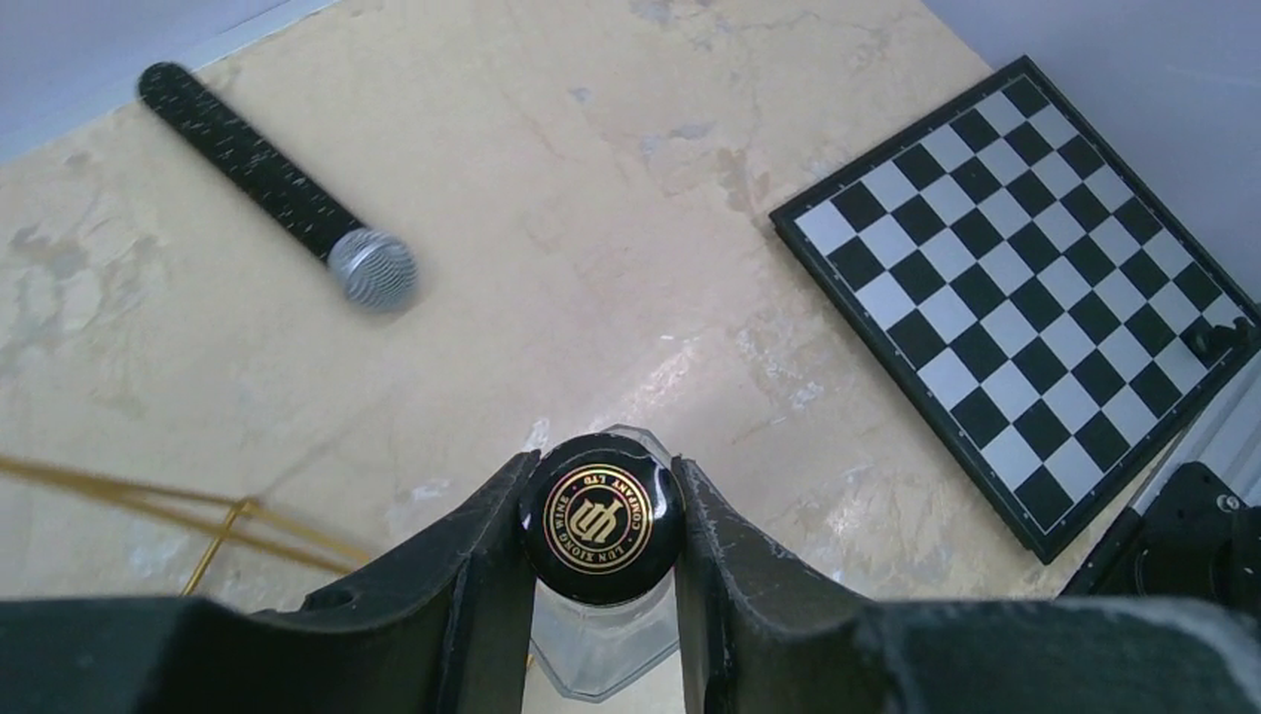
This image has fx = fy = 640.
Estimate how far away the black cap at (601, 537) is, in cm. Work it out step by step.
Physical span ~ 3.0 cm
Endpoints: (601, 433), (601, 604)
Apparent span = 604 - 433 = 171 px
Distance = focal length * physical span / apparent span = 640 * 3.0 / 171 = 11.2 cm
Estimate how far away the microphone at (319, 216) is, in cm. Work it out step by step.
Physical span ~ 23.3 cm
Endpoints: (159, 63), (410, 303)
Apparent span = sqrt((410 - 159)**2 + (303 - 63)**2) = 347 px
Distance = focal length * physical span / apparent span = 640 * 23.3 / 347 = 43.0 cm
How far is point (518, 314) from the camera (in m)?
0.450
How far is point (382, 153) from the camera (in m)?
0.469
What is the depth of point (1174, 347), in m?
0.505
